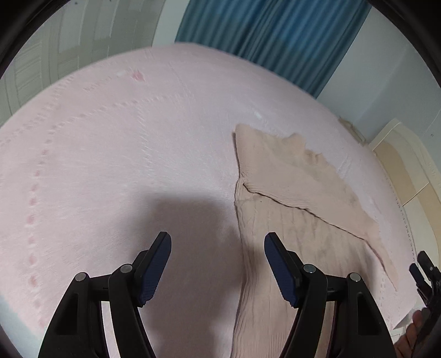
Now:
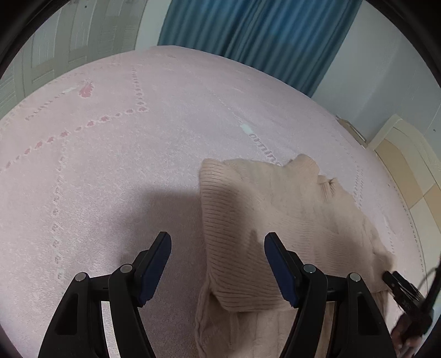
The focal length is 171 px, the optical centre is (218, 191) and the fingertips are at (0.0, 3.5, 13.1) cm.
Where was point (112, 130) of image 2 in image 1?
[174, 105]
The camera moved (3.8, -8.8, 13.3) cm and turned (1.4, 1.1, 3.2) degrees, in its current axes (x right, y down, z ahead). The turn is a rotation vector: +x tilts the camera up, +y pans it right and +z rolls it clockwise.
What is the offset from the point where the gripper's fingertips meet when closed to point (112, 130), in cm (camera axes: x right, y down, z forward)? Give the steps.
In image 1: (174, 105)
Lens distortion: too large to triangulate
Depth by eye ≈ 20.0 cm
Right of the camera ≈ -15.2 cm
Down from the camera ≈ -8.7 cm
From the fingertips = (right, down, depth) - fingertips = (-15.2, -8.7, 20.0) - (0.0, 3.5, 13.1) = (-15.2, -12.2, 6.9) cm
Between the fingers? no
